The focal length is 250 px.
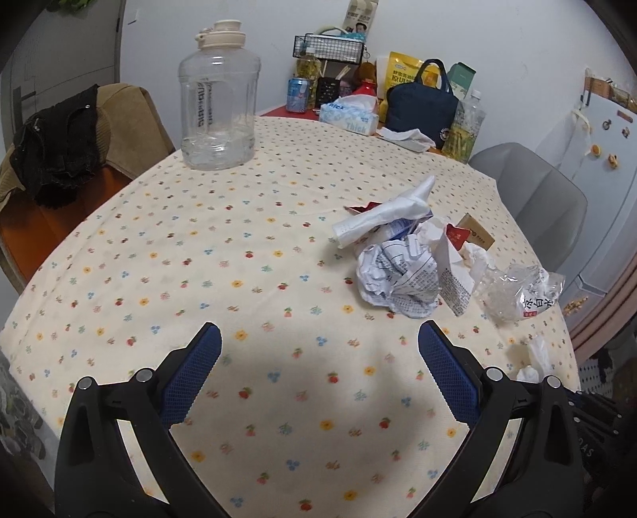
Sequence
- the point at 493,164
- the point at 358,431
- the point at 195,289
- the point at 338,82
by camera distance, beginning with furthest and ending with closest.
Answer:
the point at 338,82 → the point at 493,164 → the point at 195,289 → the point at 358,431

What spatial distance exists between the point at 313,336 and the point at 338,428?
6.8 cm

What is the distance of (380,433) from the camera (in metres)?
0.12

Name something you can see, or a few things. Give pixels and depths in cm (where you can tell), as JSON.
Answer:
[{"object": "tissue box", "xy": [350, 116], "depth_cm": 52.6}, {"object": "navy bag", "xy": [421, 104], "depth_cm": 57.4}, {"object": "big clear water jug", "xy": [217, 99]}, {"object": "bottle", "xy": [517, 295], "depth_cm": 16.7}, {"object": "printed paper", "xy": [398, 274], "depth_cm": 17.4}]

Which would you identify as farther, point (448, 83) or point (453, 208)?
point (448, 83)

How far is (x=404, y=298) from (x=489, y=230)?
0.27m

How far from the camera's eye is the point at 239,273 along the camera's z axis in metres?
0.20

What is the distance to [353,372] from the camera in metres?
0.15

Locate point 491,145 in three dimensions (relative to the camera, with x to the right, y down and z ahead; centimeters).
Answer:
(81.6, -51.7, 85.3)

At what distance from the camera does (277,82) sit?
34.26 inches

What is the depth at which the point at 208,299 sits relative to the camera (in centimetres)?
17.1

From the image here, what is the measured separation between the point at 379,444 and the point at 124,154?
0.60 m

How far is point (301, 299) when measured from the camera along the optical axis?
0.613ft

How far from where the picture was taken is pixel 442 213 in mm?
329

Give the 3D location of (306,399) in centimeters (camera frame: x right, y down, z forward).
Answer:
(-0.7, 8.9, 13.2)

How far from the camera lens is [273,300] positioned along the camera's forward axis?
0.18 metres

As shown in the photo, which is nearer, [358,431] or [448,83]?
[358,431]

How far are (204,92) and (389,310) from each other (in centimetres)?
33.5
